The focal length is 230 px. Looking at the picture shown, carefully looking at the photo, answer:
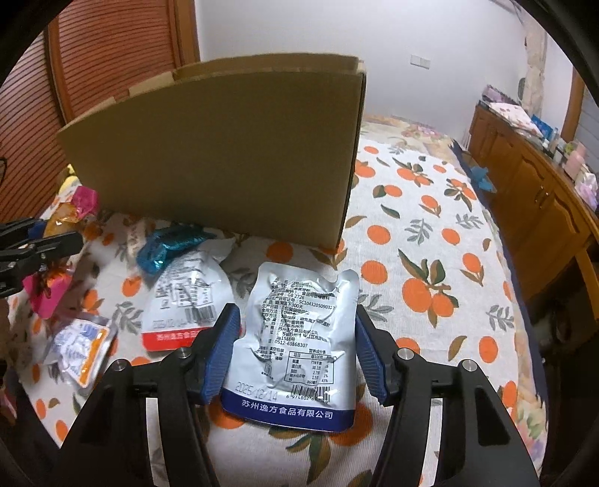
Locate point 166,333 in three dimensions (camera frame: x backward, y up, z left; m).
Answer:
(-0.118, -0.052, 0.078)

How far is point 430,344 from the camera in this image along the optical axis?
0.388 feet

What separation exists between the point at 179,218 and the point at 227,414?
0.16 metres

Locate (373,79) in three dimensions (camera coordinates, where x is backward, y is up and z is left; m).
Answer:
(-1.429, 1.373, -0.652)

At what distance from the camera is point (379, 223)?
0.19 meters

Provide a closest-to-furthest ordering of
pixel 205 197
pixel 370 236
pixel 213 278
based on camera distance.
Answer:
1. pixel 213 278
2. pixel 205 197
3. pixel 370 236

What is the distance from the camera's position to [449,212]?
196mm

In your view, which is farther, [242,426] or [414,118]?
[414,118]

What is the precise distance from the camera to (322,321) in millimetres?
101

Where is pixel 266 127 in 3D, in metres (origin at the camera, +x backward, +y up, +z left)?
(-0.103, 0.060, 0.013)

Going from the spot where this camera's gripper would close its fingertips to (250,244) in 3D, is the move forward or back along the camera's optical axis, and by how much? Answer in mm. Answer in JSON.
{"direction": "forward", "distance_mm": 45}

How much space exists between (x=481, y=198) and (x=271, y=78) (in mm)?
962

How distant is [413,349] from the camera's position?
0.12 m

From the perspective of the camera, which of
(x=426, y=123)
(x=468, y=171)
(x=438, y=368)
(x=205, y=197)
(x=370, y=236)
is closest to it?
(x=438, y=368)

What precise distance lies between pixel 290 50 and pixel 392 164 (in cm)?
188.1

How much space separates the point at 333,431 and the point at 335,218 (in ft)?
0.40

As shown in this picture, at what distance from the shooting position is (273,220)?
158mm

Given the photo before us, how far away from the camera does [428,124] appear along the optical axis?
1.57 metres

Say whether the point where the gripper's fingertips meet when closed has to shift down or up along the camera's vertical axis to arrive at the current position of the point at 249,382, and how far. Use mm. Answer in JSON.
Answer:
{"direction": "down", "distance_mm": 26}

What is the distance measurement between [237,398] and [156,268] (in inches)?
3.90

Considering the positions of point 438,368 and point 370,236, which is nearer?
point 438,368

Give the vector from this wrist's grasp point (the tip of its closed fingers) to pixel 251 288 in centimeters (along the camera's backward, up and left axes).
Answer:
(-2.0, 1.0, 2.9)

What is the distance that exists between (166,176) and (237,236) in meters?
0.07

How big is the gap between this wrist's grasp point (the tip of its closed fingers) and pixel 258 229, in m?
0.07

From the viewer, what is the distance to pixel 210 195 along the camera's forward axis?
0.15m

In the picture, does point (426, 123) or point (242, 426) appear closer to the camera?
point (242, 426)

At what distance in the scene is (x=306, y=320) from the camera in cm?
10.1
